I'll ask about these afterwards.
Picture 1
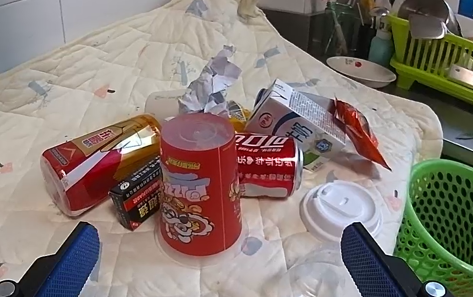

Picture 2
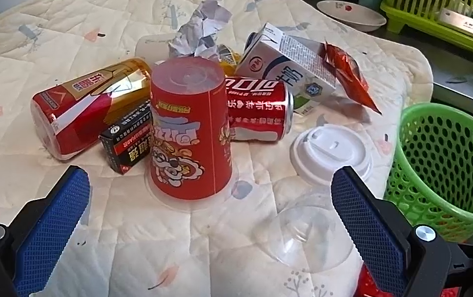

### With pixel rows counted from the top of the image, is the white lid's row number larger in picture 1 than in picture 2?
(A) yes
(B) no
A

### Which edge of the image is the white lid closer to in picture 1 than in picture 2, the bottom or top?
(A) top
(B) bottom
B

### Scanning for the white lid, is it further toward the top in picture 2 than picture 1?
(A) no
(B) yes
B

